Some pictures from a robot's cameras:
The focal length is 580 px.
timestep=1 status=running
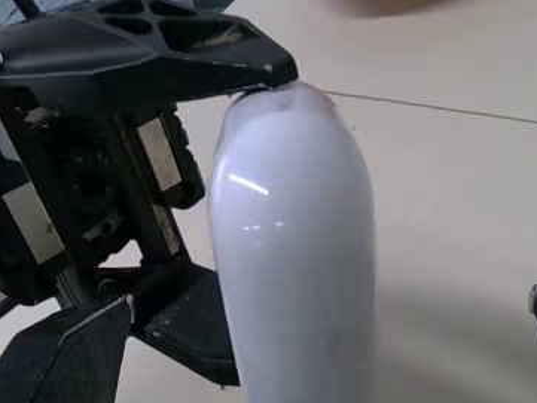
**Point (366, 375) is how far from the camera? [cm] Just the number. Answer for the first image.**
9.5

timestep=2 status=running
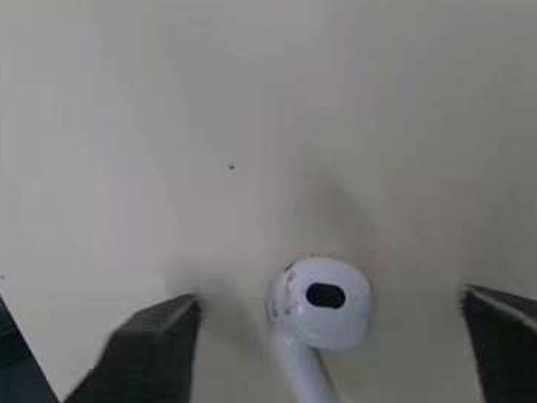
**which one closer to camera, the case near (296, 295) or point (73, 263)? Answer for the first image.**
case near (296, 295)

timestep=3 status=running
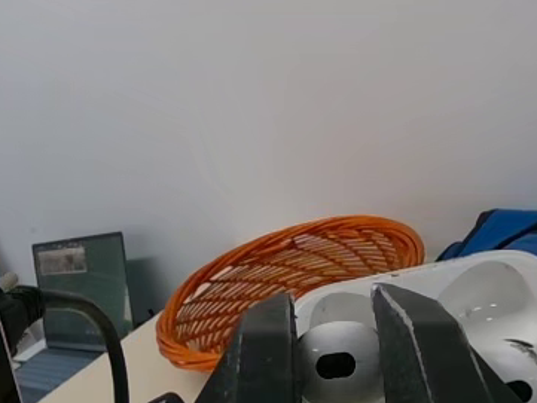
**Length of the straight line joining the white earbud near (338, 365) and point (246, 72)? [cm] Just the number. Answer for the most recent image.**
68.9

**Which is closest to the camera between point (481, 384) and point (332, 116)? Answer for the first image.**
point (332, 116)

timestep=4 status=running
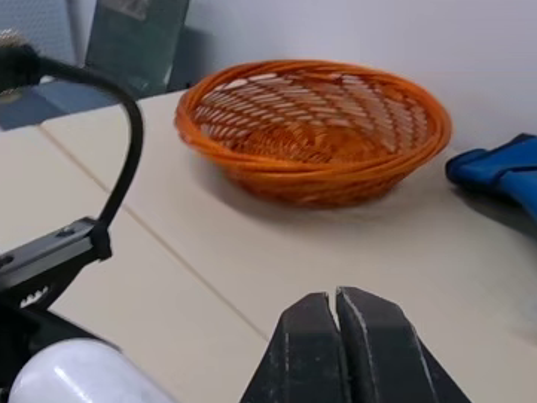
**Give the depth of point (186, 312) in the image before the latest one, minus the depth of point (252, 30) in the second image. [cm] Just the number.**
55.6

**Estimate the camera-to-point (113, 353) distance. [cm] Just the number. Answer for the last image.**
11.0

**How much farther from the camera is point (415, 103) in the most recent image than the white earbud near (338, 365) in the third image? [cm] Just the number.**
57.6

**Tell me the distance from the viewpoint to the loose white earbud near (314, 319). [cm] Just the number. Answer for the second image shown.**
9.7

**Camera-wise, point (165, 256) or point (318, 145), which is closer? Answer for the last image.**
point (165, 256)

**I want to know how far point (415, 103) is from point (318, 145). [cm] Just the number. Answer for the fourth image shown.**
11.9

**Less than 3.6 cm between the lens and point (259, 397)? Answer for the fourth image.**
nope

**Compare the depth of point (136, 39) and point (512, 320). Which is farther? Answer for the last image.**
point (136, 39)

